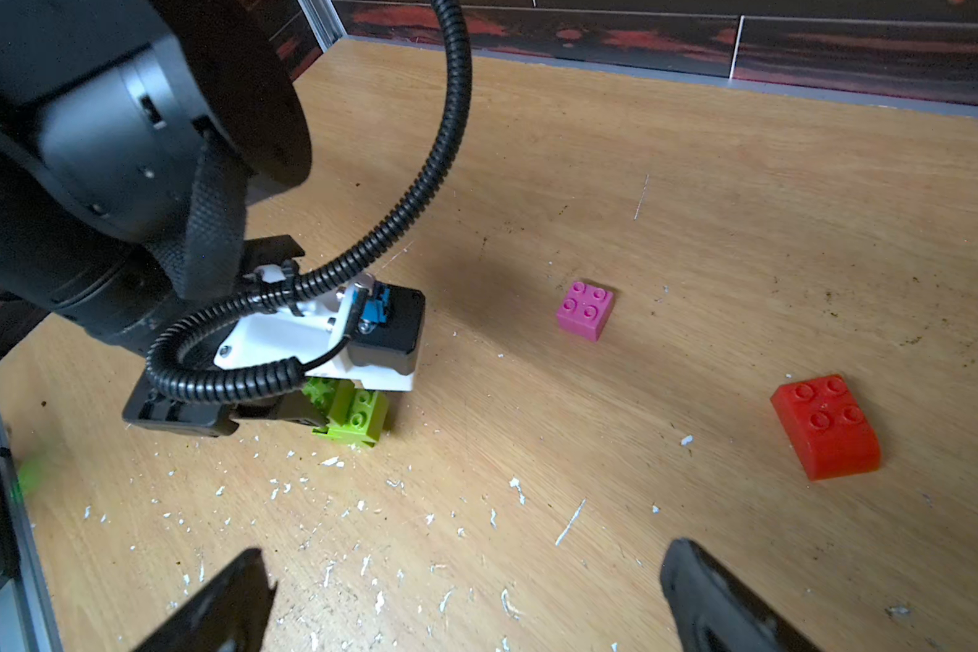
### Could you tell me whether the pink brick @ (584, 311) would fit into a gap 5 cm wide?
yes

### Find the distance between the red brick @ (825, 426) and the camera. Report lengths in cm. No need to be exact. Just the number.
22

